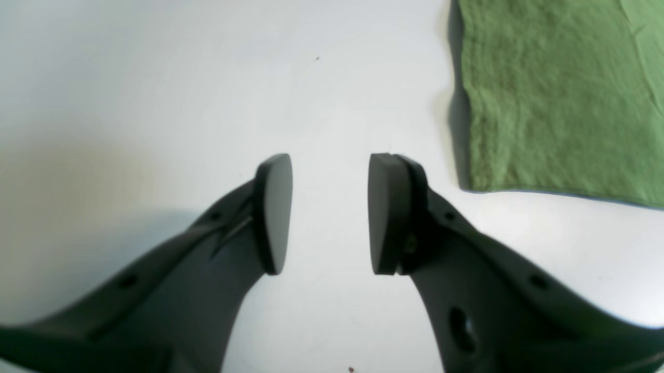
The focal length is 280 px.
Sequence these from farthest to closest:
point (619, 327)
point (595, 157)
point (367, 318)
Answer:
point (595, 157) > point (367, 318) > point (619, 327)

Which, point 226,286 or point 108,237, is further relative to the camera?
point 108,237

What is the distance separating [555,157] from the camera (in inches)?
7.42

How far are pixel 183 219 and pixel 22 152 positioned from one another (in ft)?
0.35

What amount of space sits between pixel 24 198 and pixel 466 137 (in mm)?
269

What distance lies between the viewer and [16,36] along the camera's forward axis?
18.8 cm

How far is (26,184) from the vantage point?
0.16 meters

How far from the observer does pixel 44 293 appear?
142 mm

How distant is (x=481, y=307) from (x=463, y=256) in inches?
0.47

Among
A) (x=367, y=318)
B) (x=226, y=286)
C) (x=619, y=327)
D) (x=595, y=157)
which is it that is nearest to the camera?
(x=619, y=327)

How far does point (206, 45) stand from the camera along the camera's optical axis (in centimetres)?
19.5

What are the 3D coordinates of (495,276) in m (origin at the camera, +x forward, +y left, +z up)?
(0.060, -0.034, -0.019)

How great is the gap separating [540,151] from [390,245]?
0.537ft

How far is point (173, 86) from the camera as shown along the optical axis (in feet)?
0.60

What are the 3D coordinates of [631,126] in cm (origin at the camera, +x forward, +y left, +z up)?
(20.3, -21.6, 4.7)

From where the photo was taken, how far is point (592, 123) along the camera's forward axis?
199 millimetres

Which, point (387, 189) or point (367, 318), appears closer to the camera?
point (387, 189)

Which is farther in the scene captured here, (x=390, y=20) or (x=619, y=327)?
(x=390, y=20)

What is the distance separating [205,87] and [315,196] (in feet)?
0.34

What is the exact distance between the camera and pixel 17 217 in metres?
0.15

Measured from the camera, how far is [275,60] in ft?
0.64

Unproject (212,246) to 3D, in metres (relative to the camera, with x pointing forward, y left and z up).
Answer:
(0.071, 0.032, -0.014)

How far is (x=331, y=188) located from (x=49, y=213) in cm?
15.9
